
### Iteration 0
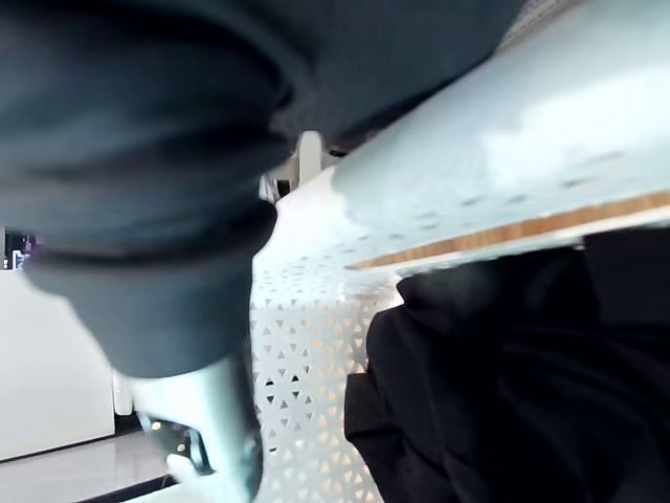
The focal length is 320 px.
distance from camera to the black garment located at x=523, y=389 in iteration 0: 12.5 cm.

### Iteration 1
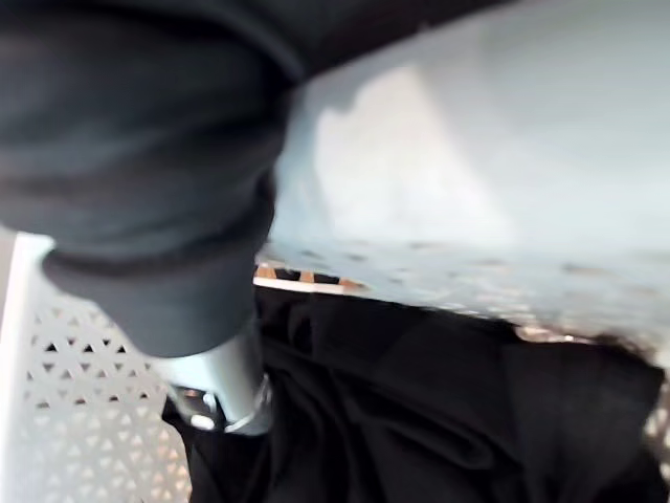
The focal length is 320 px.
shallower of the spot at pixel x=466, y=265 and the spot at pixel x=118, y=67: The spot at pixel x=118, y=67.
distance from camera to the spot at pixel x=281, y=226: 7.7 cm.
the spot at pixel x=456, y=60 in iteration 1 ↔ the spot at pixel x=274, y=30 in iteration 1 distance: 2.6 cm.
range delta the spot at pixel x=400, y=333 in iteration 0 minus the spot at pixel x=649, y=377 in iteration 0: 7.4 cm.

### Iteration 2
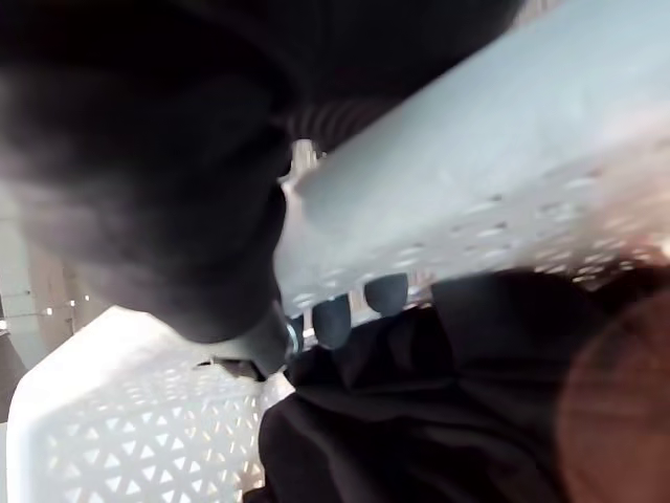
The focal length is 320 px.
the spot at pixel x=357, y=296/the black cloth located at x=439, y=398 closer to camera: The spot at pixel x=357, y=296.

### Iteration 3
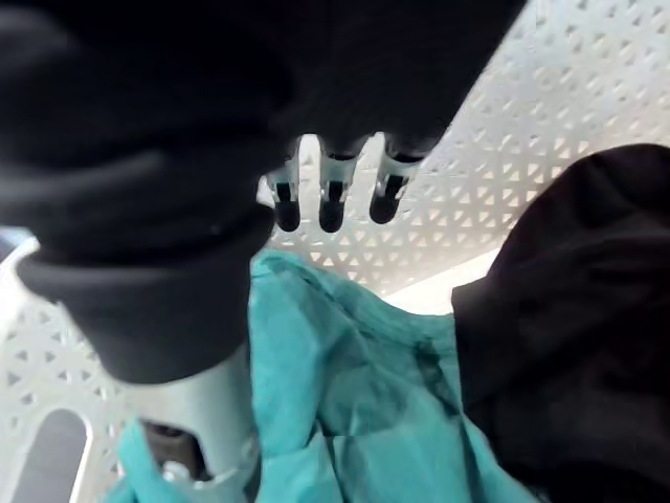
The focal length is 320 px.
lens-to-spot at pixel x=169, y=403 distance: 6.0 cm.
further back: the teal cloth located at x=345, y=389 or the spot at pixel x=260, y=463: The teal cloth located at x=345, y=389.
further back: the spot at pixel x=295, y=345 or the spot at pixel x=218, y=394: The spot at pixel x=295, y=345.
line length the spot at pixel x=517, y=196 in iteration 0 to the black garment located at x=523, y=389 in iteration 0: 8.9 cm.

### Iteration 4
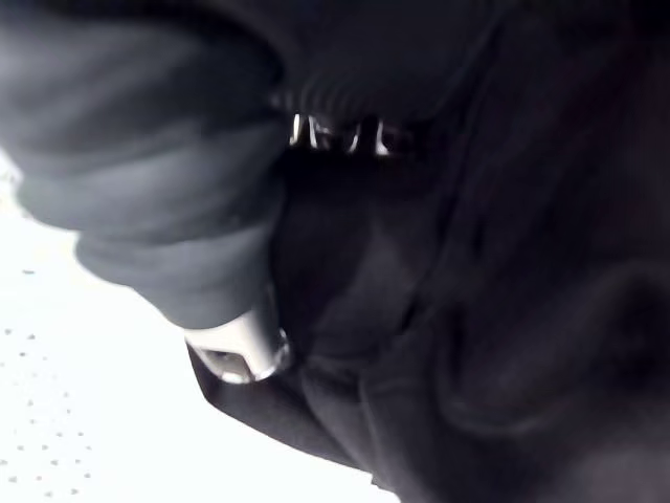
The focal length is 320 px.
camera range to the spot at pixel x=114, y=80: 3.2 cm.

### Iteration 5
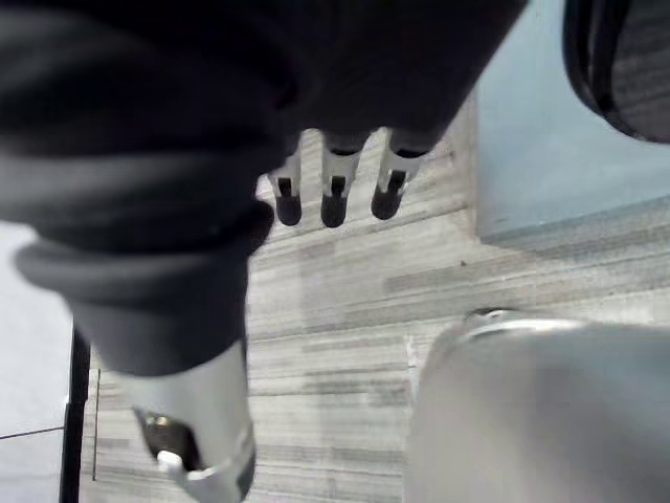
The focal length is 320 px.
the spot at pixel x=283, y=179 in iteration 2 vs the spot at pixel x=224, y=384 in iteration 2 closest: The spot at pixel x=283, y=179 in iteration 2.
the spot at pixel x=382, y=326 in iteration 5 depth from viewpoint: 61.0 cm.
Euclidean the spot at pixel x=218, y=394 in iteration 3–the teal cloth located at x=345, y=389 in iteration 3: 9.3 cm.
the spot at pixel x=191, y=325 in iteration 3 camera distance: 5.6 cm.
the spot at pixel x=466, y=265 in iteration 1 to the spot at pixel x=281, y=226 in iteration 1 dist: 4.4 cm.
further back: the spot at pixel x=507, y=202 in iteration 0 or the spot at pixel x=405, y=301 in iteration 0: The spot at pixel x=405, y=301 in iteration 0.
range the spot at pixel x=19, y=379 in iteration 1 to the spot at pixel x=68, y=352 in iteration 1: 2.4 cm.
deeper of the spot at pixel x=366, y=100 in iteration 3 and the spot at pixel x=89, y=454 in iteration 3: The spot at pixel x=89, y=454 in iteration 3.
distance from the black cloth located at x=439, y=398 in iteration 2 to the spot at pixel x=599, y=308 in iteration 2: 8.6 cm.
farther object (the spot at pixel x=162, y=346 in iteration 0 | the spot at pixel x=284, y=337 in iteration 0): The spot at pixel x=284, y=337 in iteration 0.
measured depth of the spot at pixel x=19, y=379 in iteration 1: 16.2 cm.
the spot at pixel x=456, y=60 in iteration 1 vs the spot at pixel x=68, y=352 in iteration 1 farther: The spot at pixel x=68, y=352 in iteration 1.
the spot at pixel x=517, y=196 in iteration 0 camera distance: 7.4 cm.
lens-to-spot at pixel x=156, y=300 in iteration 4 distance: 5.4 cm.
